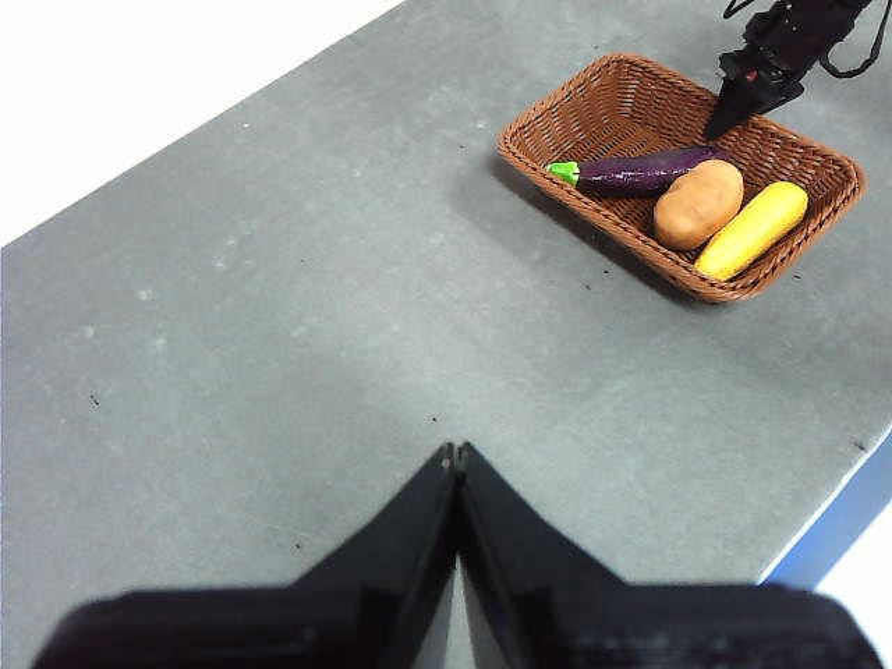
Should a rope on the basket @ (627, 105) be pulled leftwards to centre it in the frame?
Answer:
yes
Suppose two grippers wait at opposite side edges of the image. Which one, left or right, has the longer reach to the yellow corn cob?
Answer:
left
To centre the yellow corn cob in a zoomed-in view, which direction should the image itself be dragged, right or left?
Answer:
left
